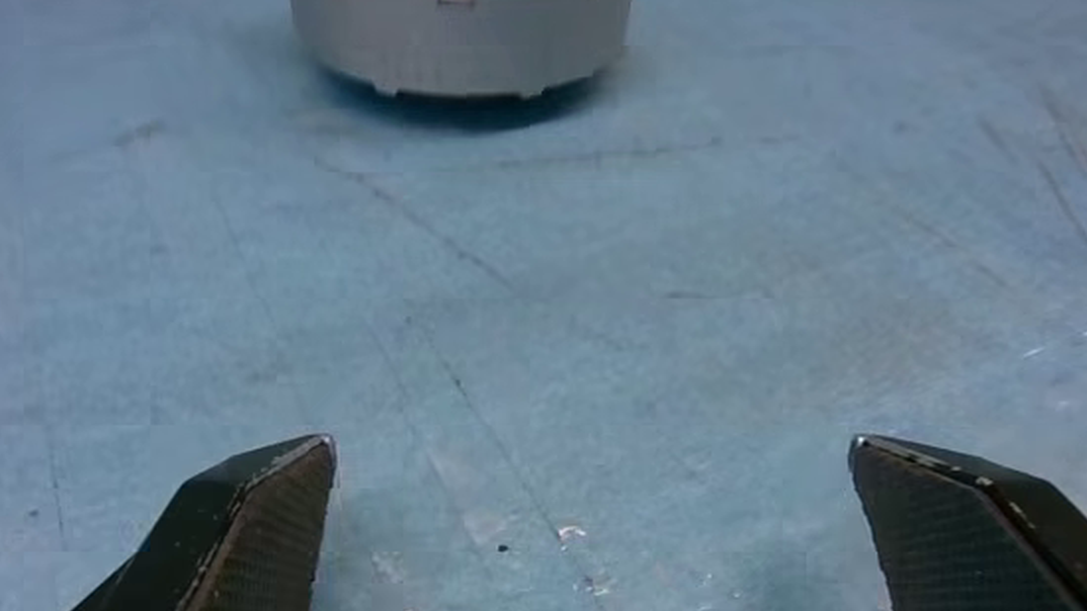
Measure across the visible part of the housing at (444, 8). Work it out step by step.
Real span ≈ 8.4 cm
Endpoints: (291, 8), (629, 8)
Span in pixels = 629 − 291 = 338 px
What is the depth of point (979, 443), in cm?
13.8
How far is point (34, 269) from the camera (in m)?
0.149
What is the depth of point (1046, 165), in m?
0.206
